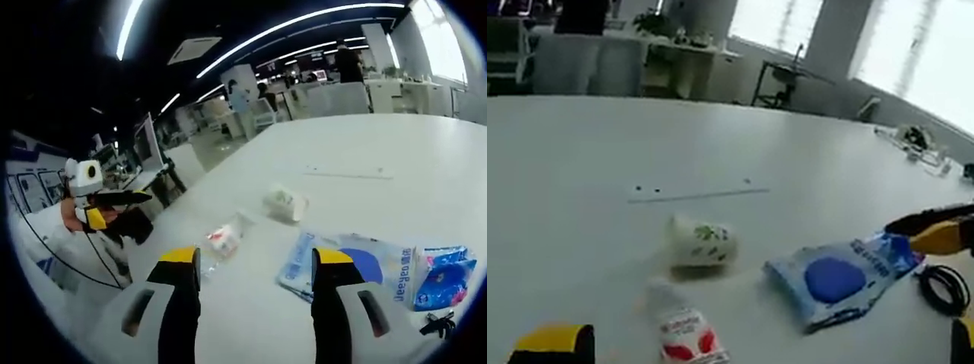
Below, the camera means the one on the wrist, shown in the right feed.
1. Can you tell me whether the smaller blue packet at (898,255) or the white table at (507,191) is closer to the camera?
Closer: the white table
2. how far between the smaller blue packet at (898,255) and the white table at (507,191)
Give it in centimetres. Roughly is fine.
Around 69 centimetres, point to point.
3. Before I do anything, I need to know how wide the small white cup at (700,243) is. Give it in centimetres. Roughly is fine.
Something like 6 centimetres.
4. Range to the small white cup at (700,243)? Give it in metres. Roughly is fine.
Somewhere near 0.37 metres.
